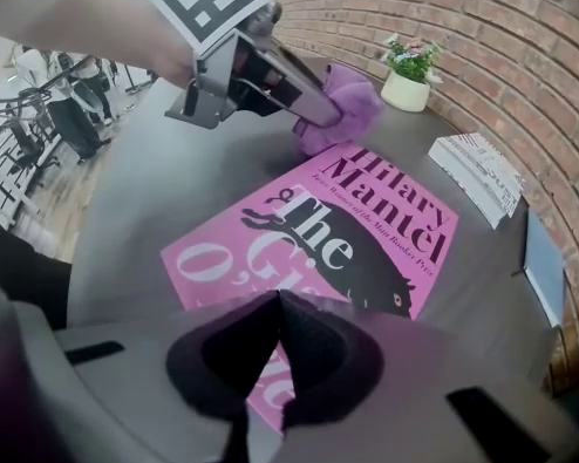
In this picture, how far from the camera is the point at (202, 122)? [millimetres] The point at (202, 122) sits about 147 mm away.
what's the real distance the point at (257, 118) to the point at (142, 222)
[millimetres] 246 mm or so.
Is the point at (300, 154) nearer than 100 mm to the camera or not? nope
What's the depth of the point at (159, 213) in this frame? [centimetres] Roughly 17.4 cm from the viewpoint.
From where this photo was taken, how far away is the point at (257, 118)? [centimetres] It's about 27.1 cm away.
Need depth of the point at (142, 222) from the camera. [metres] That's 0.167 m.
